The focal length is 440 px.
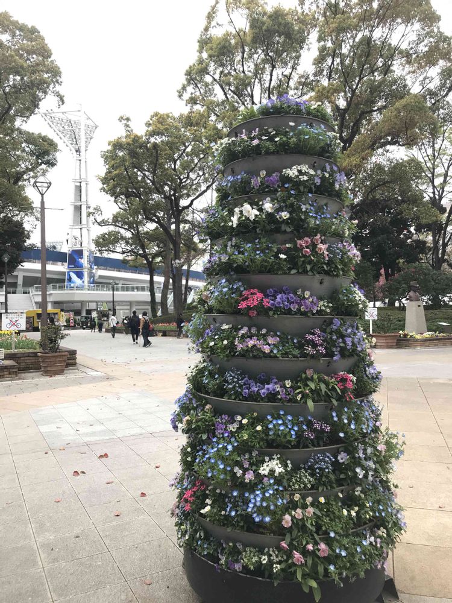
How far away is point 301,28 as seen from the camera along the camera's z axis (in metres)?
20.8

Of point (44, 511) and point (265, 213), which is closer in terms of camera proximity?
point (265, 213)

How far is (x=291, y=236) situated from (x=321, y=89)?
19947 mm

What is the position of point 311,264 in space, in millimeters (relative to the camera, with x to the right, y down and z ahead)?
(482, -210, 2469)

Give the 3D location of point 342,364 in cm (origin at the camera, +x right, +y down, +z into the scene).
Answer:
(67, 36, 251)

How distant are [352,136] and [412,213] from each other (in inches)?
278

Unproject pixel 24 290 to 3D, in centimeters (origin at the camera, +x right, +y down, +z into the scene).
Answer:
(-2990, -165, 6475)

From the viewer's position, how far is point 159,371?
1218cm

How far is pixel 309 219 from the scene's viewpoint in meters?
2.48

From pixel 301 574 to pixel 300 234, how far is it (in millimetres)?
1766

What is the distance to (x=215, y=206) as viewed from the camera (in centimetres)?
284

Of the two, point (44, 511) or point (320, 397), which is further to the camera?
point (44, 511)

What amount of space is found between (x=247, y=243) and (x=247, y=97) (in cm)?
2248

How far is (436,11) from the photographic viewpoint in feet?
65.2

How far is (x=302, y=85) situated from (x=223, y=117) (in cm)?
511

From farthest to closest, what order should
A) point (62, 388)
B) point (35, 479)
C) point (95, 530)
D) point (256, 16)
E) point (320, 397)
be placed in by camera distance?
1. point (256, 16)
2. point (62, 388)
3. point (35, 479)
4. point (95, 530)
5. point (320, 397)

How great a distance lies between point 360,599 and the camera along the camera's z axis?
7.60 ft

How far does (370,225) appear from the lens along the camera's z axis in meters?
28.4

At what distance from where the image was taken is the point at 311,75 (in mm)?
22641

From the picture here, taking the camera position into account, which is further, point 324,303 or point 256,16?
point 256,16

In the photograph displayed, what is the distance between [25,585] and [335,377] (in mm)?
2395

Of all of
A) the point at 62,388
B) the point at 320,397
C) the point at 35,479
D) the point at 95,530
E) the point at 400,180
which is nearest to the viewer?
the point at 320,397

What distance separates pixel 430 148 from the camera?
95.0 ft
